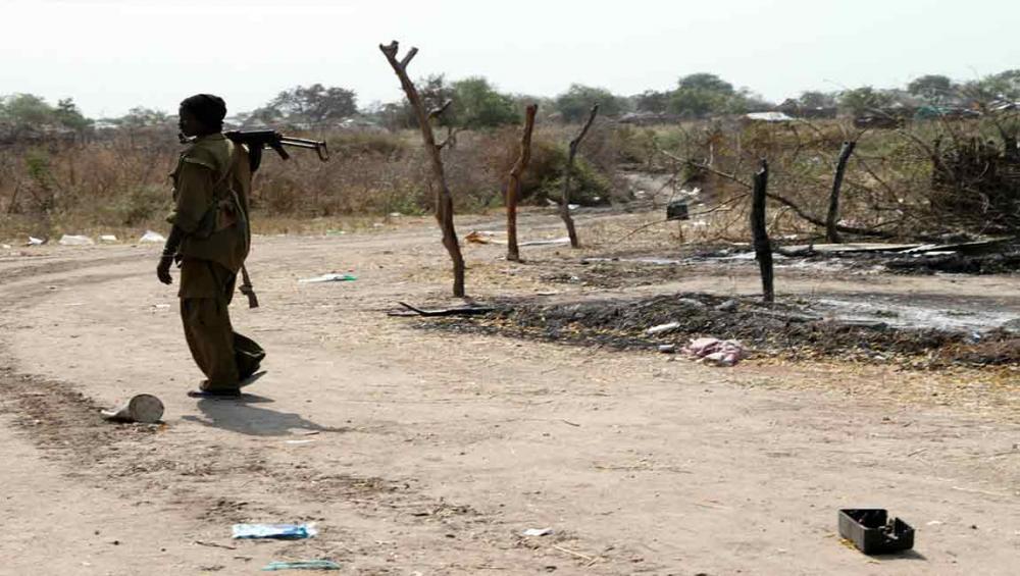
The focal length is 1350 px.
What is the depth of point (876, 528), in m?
4.89
